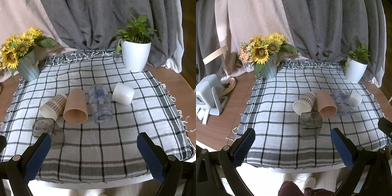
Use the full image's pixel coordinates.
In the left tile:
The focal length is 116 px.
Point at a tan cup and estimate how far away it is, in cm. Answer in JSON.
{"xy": [75, 107], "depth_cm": 32.4}
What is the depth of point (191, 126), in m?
0.300
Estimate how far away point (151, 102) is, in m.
0.392
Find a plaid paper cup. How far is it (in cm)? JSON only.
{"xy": [53, 106], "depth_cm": 35.0}
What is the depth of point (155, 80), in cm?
45.5
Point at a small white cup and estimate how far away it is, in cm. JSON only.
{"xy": [123, 93], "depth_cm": 36.1}
